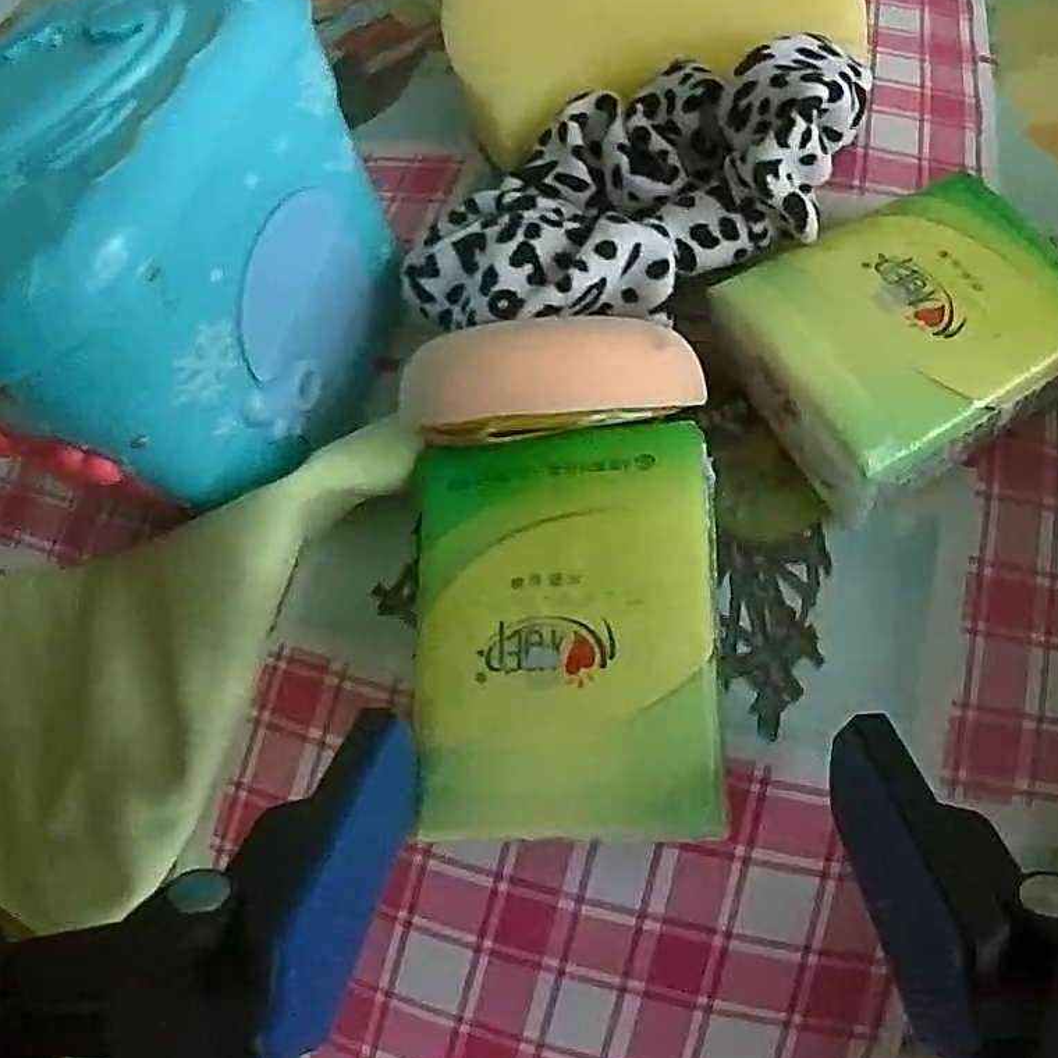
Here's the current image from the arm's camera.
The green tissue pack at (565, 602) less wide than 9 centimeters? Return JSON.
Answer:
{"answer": true}
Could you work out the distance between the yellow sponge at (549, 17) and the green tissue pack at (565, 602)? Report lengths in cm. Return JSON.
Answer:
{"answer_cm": 13.1}
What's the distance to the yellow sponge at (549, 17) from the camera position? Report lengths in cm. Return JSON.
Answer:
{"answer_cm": 16.8}
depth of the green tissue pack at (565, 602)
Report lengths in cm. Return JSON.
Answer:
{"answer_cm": 11.8}
